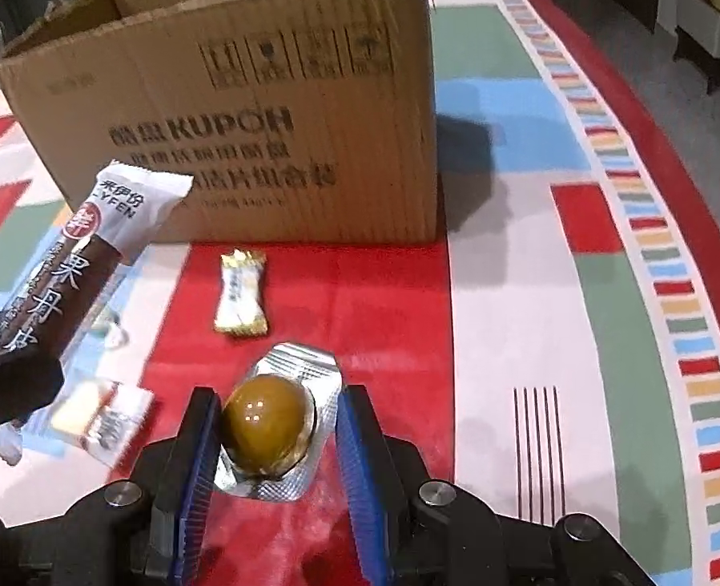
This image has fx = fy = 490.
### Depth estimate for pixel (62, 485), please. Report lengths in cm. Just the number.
19.8

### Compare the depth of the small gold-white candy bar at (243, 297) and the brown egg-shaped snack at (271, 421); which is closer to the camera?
brown egg-shaped snack

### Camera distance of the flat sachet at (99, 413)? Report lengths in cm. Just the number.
21.5

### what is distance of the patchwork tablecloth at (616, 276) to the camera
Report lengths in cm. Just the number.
24.5

